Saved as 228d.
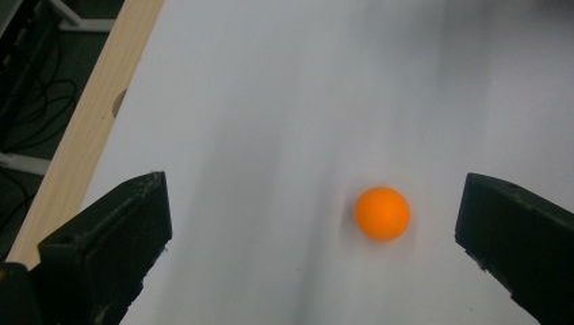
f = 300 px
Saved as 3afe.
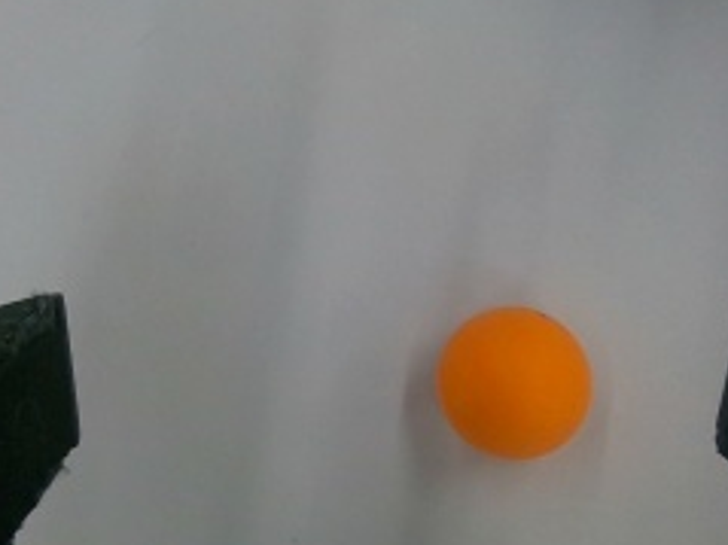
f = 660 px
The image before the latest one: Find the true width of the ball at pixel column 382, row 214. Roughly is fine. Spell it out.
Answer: four centimetres
